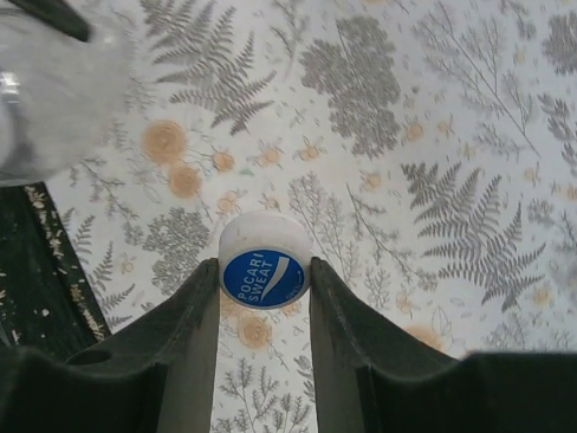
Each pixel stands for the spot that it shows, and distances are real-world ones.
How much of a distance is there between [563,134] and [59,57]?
0.422 metres

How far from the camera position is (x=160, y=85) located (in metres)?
0.418

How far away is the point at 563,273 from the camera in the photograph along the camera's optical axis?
16.45 inches

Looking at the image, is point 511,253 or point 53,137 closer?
point 53,137

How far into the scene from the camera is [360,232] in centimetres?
41.5

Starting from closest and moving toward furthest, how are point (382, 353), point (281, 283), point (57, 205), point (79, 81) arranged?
point (382, 353), point (281, 283), point (79, 81), point (57, 205)

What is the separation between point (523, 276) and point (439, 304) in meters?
0.079

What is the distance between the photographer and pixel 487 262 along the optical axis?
16.40 inches

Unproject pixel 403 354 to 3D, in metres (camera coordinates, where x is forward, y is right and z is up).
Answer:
(0.077, 0.019, -0.023)

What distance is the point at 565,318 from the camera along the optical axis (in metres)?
0.416

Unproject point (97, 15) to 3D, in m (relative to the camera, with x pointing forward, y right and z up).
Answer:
(0.419, -0.177, 0.186)

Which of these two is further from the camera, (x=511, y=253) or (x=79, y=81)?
(x=511, y=253)

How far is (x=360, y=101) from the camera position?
42.1 centimetres

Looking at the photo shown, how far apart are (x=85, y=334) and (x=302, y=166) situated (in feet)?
0.809

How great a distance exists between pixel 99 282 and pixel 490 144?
0.370 metres

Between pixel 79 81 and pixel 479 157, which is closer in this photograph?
pixel 79 81

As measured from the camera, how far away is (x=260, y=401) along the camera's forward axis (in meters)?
0.406

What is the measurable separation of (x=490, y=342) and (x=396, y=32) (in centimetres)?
29.0

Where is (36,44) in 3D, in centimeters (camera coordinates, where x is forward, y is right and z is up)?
(15.4, -8.6, 5.9)

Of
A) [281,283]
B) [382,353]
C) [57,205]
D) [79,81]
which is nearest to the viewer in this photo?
[382,353]

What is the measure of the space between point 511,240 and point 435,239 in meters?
0.067

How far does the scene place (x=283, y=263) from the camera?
139 millimetres

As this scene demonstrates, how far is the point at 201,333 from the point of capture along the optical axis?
92 mm
